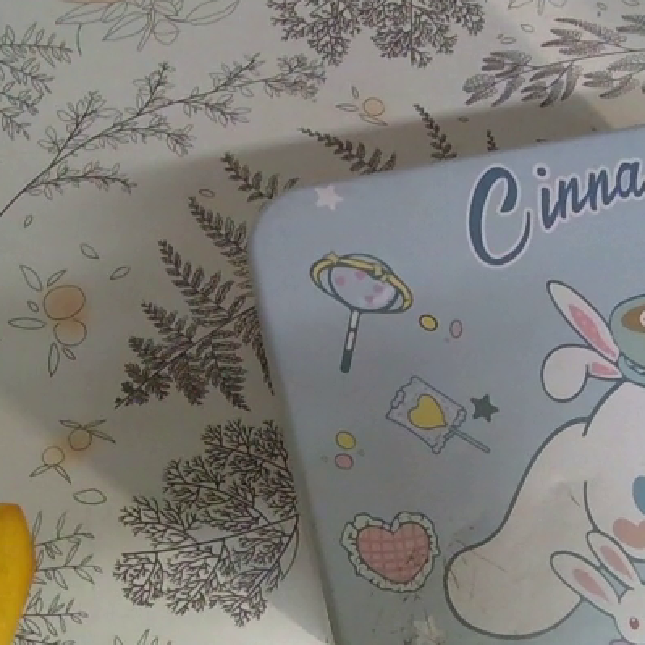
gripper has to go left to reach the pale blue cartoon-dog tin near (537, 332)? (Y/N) N
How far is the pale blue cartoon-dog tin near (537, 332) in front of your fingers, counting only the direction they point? 5.3cm
